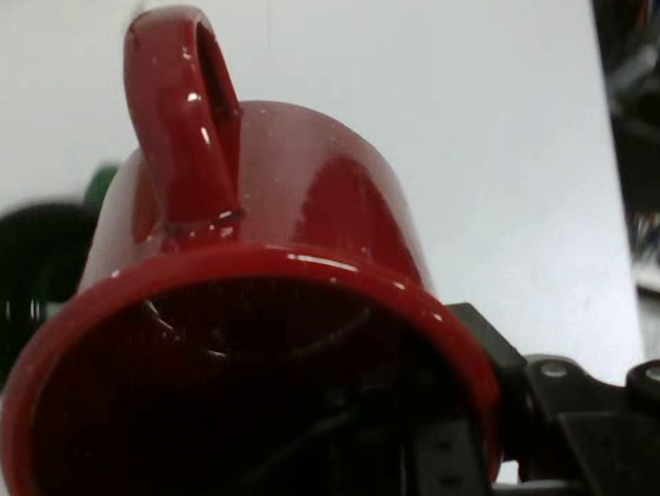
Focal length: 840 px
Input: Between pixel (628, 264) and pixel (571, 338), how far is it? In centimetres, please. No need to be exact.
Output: 5
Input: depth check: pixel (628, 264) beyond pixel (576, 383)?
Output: Yes.
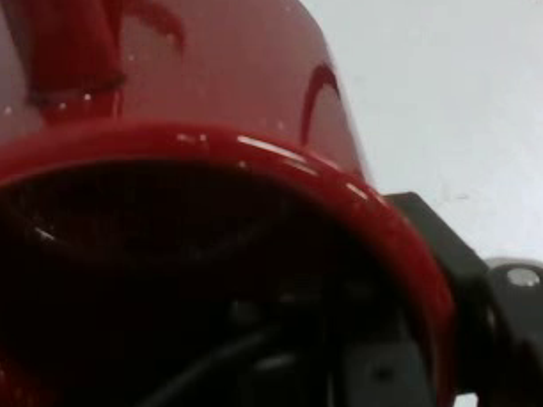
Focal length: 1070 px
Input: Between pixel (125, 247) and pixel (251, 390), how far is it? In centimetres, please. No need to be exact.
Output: 9
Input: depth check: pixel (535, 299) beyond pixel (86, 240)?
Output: No.
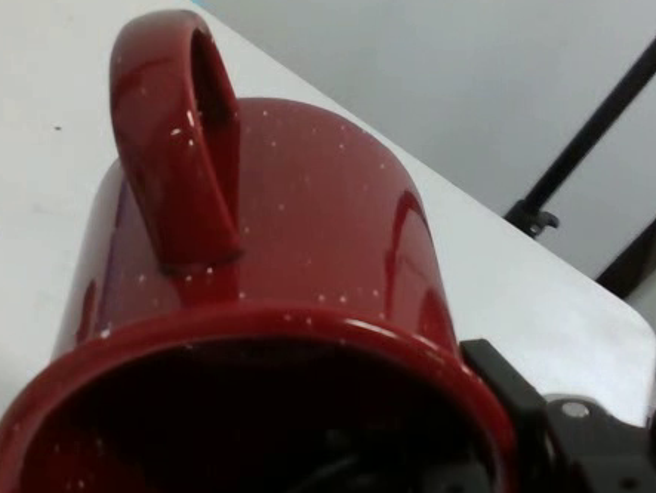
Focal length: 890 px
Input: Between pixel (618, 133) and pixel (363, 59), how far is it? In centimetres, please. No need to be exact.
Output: 29
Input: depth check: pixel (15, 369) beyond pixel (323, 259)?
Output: Yes.
